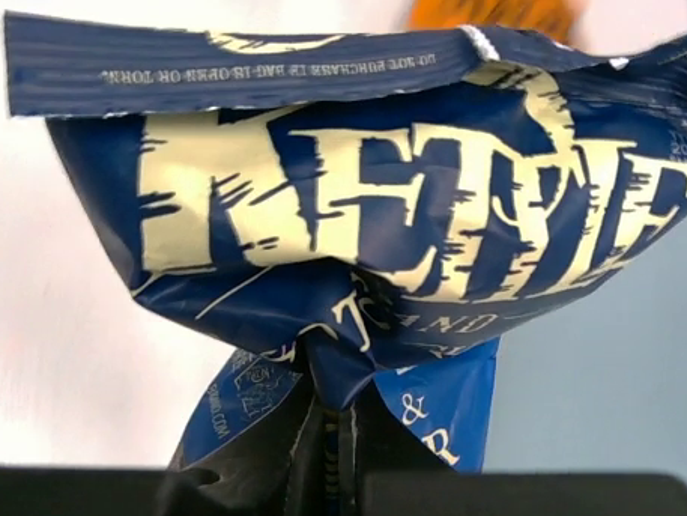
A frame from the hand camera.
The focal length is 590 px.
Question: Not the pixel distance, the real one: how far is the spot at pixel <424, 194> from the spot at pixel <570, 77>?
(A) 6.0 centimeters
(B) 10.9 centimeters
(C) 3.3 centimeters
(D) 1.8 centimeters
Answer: C

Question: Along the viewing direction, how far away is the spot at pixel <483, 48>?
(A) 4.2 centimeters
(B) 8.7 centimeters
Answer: B

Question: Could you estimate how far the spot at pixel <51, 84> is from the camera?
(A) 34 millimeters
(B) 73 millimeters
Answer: B

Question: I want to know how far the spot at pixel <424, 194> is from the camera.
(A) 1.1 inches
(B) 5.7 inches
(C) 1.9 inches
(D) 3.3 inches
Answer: D

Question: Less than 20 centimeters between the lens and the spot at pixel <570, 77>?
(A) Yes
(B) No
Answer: A

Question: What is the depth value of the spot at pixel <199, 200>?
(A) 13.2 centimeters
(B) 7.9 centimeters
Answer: B

